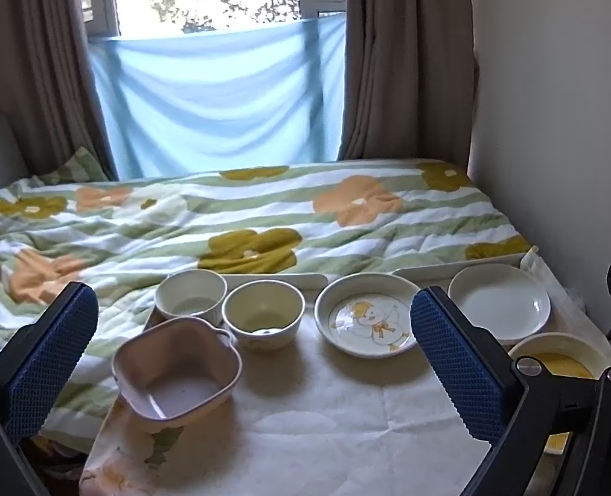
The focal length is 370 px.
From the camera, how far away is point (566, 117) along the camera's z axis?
0.815 m

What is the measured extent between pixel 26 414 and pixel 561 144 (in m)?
1.181

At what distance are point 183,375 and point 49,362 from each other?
428 millimetres

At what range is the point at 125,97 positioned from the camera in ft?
4.703

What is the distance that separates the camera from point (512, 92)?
1.062 meters

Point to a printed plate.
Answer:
[371, 315]

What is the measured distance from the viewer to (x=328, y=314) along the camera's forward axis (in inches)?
21.94

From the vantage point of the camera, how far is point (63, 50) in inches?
45.60

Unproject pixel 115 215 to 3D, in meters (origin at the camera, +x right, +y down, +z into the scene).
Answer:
(-0.632, -0.094, 1.131)

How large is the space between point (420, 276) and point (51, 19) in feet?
5.300

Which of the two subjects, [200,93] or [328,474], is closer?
[328,474]

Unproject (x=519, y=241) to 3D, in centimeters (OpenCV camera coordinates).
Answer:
(61.3, 0.7, 94.4)

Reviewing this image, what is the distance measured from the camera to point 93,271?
3.015 ft

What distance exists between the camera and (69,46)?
3.822ft

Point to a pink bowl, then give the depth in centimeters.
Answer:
(177, 374), 46.8 centimeters

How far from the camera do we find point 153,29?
4.324 feet

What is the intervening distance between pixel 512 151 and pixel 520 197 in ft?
0.539

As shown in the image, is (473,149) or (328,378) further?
(473,149)

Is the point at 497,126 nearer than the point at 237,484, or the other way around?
the point at 237,484
